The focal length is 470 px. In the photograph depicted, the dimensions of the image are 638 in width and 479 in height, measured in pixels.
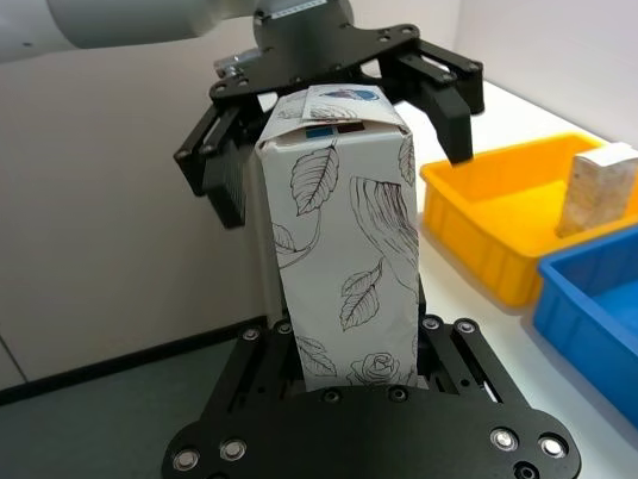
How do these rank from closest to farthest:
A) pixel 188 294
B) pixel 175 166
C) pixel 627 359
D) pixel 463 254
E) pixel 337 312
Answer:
pixel 337 312 < pixel 627 359 < pixel 463 254 < pixel 175 166 < pixel 188 294

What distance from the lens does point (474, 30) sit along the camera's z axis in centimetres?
90.0

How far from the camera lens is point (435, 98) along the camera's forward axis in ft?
0.564

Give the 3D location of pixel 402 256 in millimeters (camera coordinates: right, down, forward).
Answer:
(21, 4, 116)

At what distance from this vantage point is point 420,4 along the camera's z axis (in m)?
0.932

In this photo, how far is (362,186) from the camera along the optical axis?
0.107m

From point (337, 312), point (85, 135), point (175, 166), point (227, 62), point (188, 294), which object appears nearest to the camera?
point (337, 312)

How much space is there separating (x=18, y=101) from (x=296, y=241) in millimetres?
920

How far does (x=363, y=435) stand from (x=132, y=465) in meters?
1.167

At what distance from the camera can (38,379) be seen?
1.240 m

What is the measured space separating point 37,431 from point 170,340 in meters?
0.372

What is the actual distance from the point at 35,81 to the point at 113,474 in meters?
0.843

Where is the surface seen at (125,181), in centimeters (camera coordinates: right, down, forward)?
(-40.2, -12.0, 98.6)

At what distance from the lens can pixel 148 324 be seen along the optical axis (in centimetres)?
124.7

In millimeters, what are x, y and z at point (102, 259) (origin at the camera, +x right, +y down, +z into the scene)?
(-492, 45, 1082)

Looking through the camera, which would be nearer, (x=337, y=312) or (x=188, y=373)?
(x=337, y=312)

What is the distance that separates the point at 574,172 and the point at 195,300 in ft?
3.267

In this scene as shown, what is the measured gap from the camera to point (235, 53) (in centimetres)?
89.5

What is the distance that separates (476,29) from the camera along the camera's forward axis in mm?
896

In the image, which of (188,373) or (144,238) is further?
(188,373)

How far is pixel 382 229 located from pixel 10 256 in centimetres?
111.6

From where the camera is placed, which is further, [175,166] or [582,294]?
[175,166]

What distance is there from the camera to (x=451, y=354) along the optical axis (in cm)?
14.0
